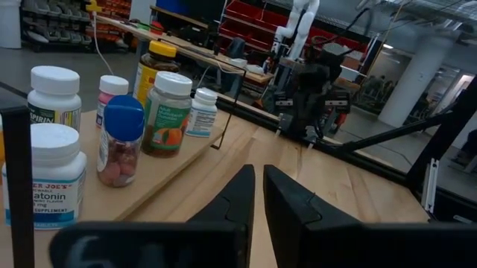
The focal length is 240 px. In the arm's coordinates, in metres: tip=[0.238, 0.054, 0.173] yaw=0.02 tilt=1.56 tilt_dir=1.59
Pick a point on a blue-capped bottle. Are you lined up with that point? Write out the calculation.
Blue-capped bottle: pixel (123, 141)
Where the gripper would land, going straight down: below the picture
Offset right in the picture ≈ -0.112 m
Offset up in the picture ≈ 0.132 m
Picture right, in the arm's axes = (cos(yaw), sin(yaw)) = (cos(0.02), sin(0.02)) = (1.000, 0.020)
Picture up, in the arm's axes = (-sin(yaw), cos(yaw)) = (-0.020, 1.000)
Move = offset right × picture right + offset up × picture up = -0.112 × (1.000, 0.020) + 0.132 × (-0.020, 1.000) = (-0.115, 0.130) m
Target = tip + move = (0.238, 0.054) + (-0.115, 0.130) = (0.123, 0.184) m
Length of the move = √((-0.115)² + 0.130²) = 0.174 m
Lined up (within 0.02 m)? 0.174 ≥ 0.02, so no
